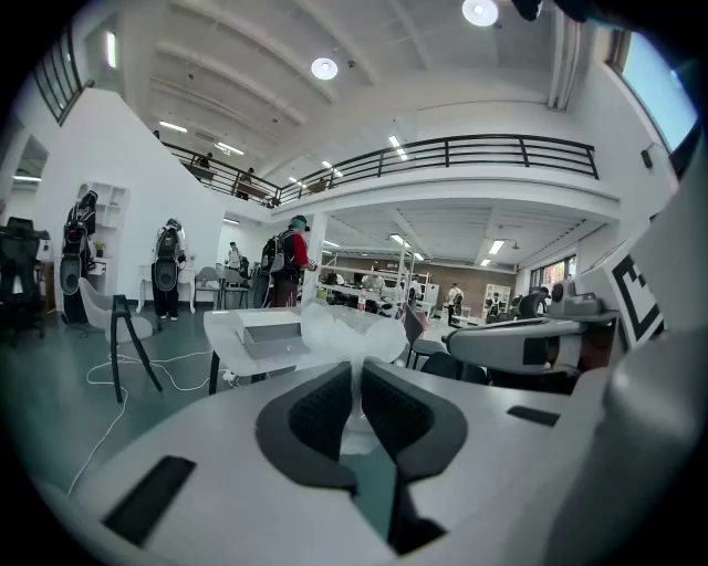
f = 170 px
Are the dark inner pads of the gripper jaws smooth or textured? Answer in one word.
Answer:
Textured
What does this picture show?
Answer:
A fisheye view from a gripper with dark jaws closed around a translucent whitish item over a light table, in a large white two-level workspace with people, chairs and desks.
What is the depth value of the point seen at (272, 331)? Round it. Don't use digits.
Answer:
sixty centimetres
